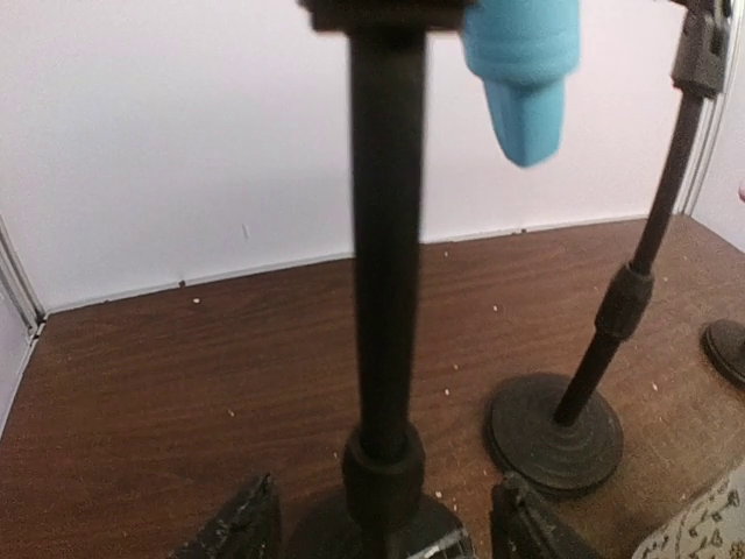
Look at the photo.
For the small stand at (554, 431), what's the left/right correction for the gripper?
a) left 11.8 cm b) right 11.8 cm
b) right 11.8 cm
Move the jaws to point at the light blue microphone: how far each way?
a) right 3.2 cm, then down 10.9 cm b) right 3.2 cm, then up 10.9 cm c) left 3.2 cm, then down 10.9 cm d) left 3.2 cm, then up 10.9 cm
b) right 3.2 cm, then up 10.9 cm
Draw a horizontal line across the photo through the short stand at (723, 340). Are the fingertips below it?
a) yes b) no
a) yes
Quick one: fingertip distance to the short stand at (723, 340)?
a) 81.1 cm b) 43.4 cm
b) 43.4 cm
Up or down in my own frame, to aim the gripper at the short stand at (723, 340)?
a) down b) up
a) down
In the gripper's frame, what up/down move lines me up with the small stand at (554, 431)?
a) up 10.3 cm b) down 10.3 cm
b) down 10.3 cm
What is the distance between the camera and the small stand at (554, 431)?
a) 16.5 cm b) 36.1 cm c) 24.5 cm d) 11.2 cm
c) 24.5 cm
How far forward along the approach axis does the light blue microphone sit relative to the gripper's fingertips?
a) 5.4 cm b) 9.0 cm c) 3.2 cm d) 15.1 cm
c) 3.2 cm
